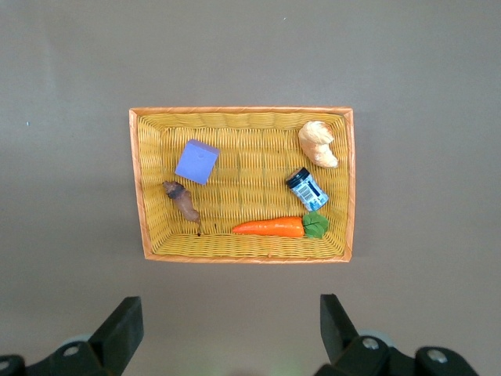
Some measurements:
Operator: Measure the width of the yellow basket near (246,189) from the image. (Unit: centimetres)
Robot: 28.0
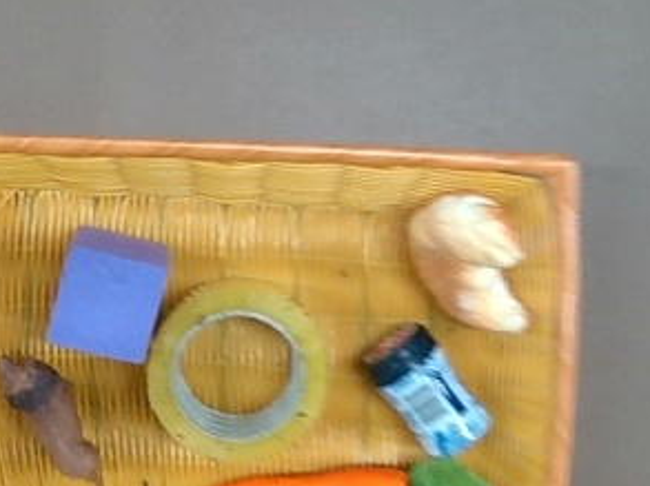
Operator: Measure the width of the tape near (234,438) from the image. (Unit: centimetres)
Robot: 11.0
